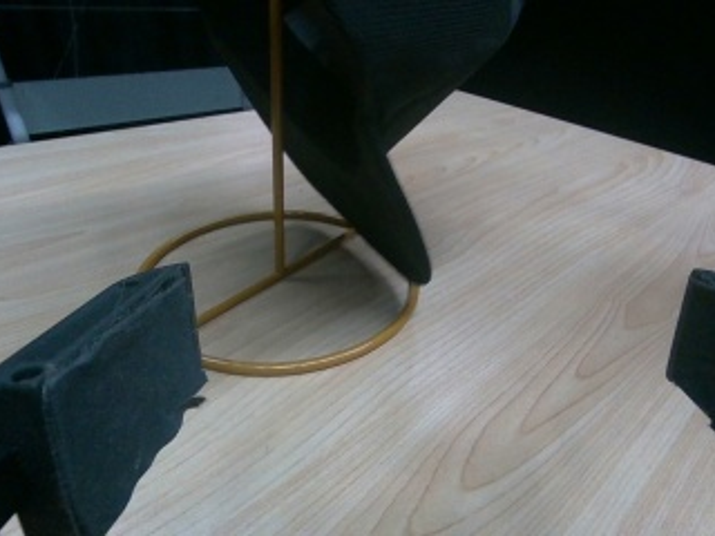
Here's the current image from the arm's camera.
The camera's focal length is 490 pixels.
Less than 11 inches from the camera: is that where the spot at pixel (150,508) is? Yes
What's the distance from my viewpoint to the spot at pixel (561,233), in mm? 353 millimeters
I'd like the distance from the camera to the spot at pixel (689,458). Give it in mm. 189 millimeters
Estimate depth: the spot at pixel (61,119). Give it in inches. 61.4 inches
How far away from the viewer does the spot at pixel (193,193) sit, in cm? 38.4 centimeters
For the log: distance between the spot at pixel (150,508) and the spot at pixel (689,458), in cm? 20.7 centimeters
